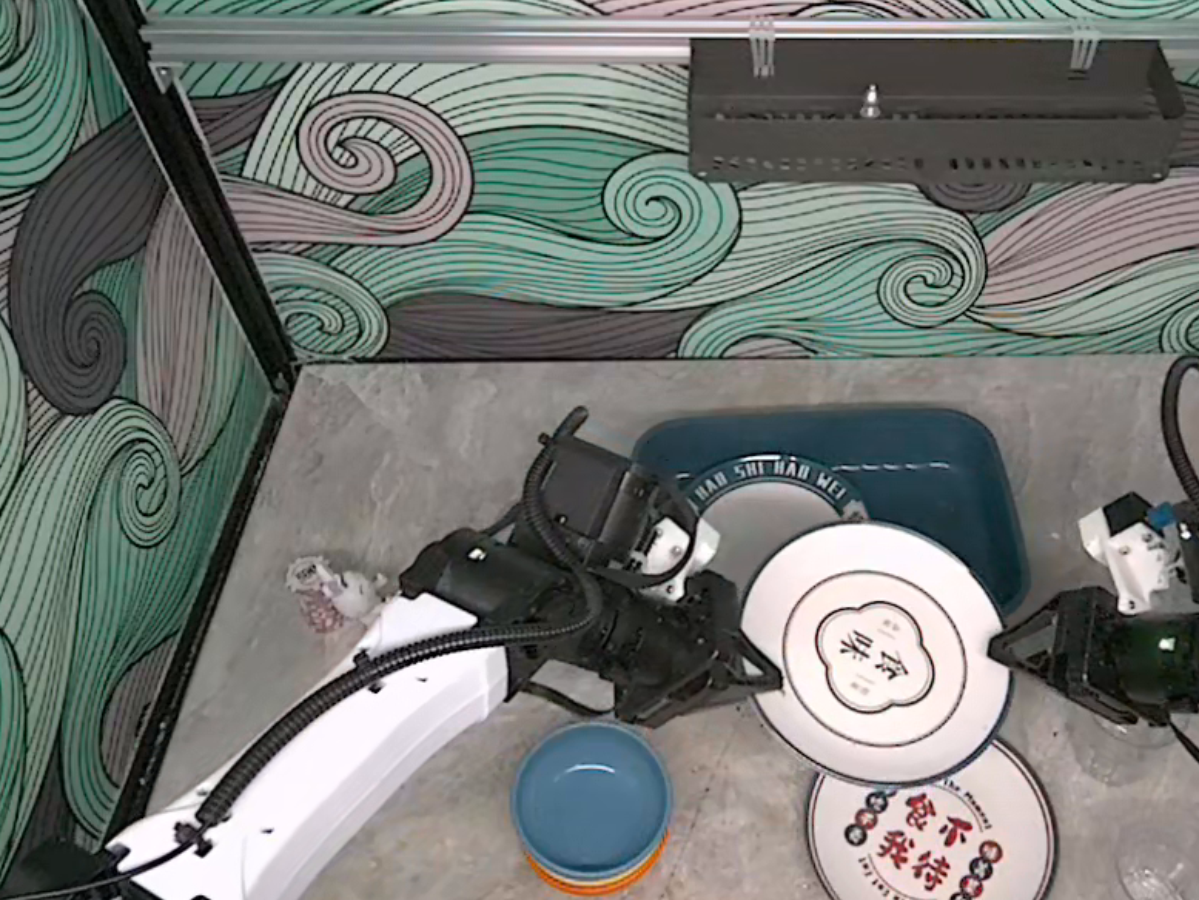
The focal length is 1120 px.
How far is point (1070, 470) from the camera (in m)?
1.15
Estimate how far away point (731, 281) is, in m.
1.21
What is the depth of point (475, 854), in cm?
89.0
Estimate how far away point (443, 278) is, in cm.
118.8
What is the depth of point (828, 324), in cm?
124.7
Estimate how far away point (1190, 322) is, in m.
1.26
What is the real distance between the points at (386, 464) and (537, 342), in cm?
21.5
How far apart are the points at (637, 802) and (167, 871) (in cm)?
44.3
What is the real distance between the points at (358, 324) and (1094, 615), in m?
0.89
